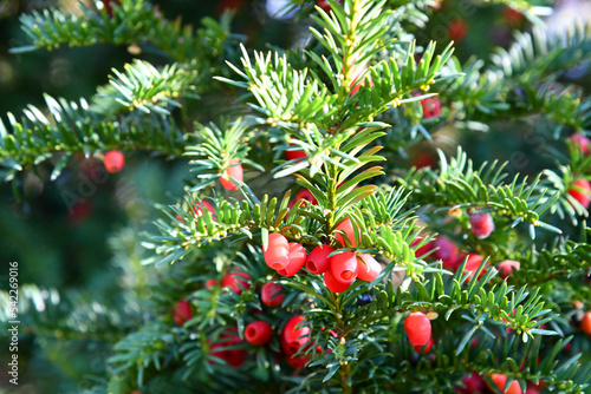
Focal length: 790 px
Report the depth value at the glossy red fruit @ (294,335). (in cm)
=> Around 23.7 cm
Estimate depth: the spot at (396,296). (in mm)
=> Around 216 mm
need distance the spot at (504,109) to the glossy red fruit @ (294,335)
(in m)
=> Around 0.109 m
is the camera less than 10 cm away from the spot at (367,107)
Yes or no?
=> No
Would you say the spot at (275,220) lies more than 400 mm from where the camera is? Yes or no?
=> No
